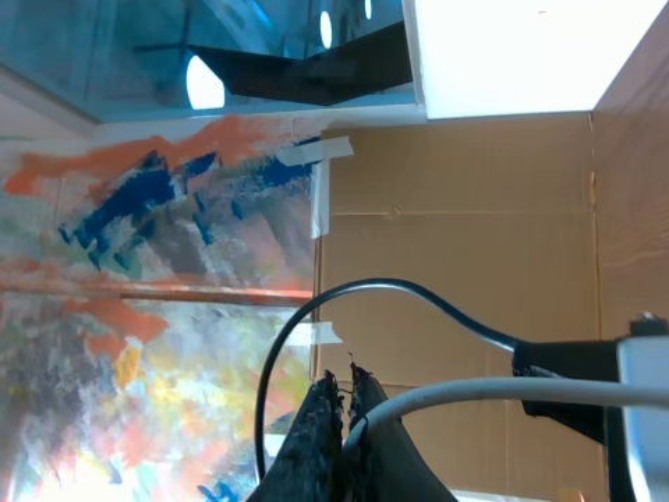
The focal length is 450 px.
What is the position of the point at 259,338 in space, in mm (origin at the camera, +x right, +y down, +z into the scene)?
(-180, 209, 1087)

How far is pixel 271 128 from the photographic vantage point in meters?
1.16

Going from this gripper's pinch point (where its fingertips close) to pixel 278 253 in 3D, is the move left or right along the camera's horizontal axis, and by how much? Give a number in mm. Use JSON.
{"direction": "left", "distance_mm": 138}

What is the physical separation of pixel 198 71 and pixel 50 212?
0.62m

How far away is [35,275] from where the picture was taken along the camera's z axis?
125.9 centimetres

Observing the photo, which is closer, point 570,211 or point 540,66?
point 540,66

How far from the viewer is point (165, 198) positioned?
3.950ft

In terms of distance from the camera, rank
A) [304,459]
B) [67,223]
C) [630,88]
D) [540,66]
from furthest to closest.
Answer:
[67,223] → [540,66] → [630,88] → [304,459]

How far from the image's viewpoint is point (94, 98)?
1.25 meters

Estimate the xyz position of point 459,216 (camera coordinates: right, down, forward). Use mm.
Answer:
(277, -76, 1008)

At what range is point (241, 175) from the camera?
3.811ft

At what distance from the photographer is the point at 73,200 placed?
1270 millimetres

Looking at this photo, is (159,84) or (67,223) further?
(67,223)

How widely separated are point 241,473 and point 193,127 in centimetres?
88.6

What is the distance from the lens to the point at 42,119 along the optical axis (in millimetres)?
1209

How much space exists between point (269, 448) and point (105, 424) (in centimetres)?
45.1

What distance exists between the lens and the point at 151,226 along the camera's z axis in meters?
1.20

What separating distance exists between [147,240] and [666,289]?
1124mm

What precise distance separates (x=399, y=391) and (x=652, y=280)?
528mm

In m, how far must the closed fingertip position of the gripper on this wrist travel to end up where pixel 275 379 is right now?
1.01

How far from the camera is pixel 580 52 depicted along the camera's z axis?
0.77 meters

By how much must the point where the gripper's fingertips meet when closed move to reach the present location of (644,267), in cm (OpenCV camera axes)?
(48.5, -0.9, 60.9)

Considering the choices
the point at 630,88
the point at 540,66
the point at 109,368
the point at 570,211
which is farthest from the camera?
the point at 109,368

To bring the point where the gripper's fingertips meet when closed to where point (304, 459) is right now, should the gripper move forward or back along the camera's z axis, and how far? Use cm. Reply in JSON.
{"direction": "back", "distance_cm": 2.9}

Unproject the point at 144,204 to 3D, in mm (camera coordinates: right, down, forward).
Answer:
(-516, -127, 1218)

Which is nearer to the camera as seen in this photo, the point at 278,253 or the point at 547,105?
the point at 547,105

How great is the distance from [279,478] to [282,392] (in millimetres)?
1044
